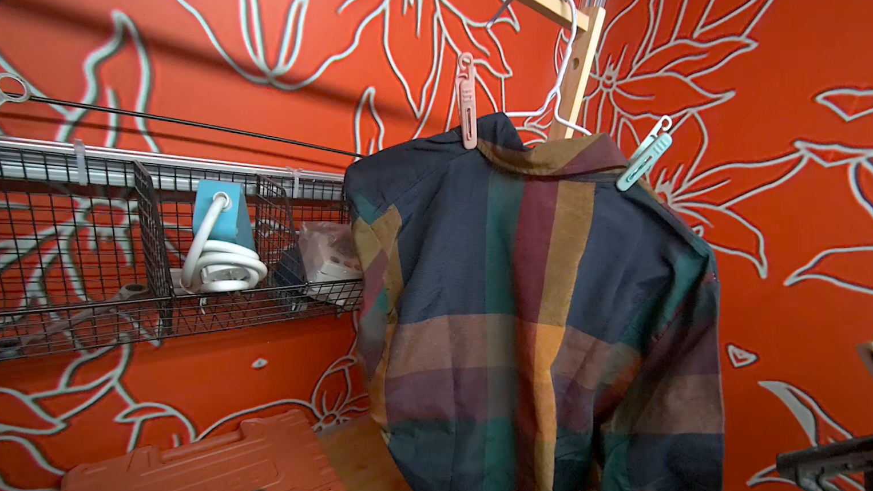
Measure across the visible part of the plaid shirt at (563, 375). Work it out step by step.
Real span ≈ 34.2 cm
Edges: (368, 392), (720, 363)
Span in pixels = √((720 − 368)² + (392 − 363)²) = 353 px
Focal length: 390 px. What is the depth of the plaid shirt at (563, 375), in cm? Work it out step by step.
Distance = focal length × real span ÷ span in pixels = 390 × 34.2 ÷ 353 = 37.8 cm
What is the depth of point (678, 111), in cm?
68.3
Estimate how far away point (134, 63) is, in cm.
36.7
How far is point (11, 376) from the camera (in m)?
0.392
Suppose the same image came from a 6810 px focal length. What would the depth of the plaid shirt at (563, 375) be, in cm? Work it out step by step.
Distance = focal length × real span ÷ span in pixels = 6810 × 34.2 ÷ 353 = 659.8 cm
